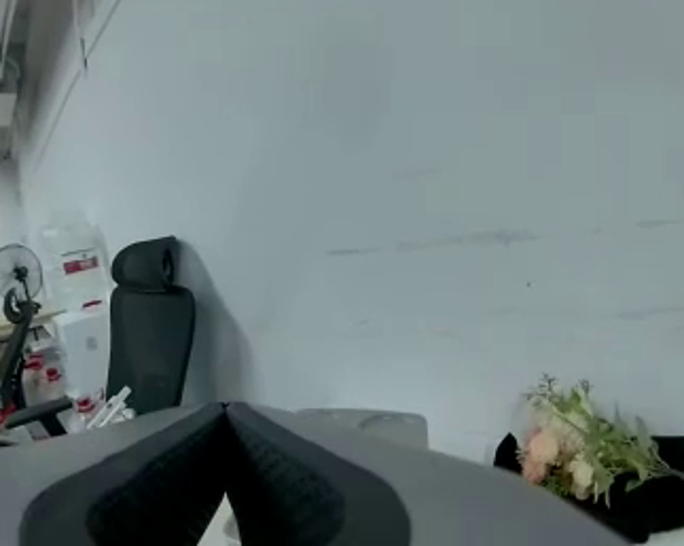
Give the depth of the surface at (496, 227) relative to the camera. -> 47.1 centimeters
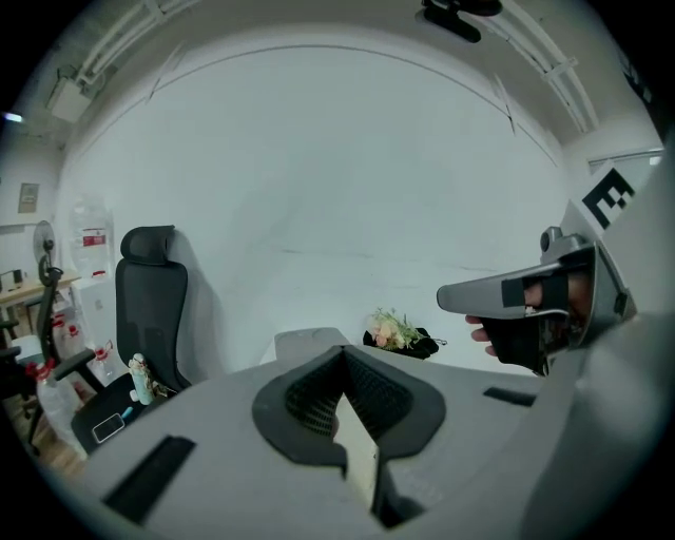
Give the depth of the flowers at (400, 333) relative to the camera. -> 51.0 centimeters
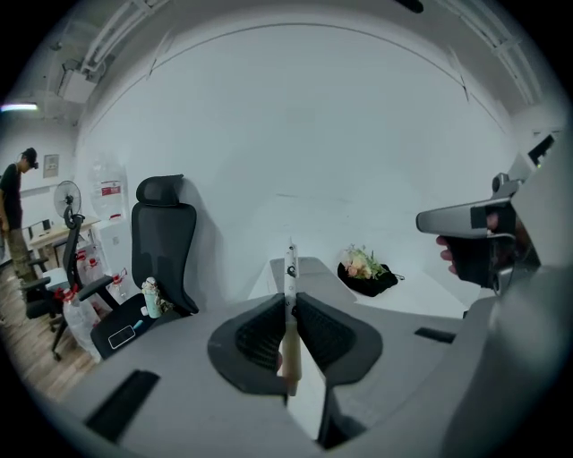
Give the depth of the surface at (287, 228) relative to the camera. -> 61.9 centimeters
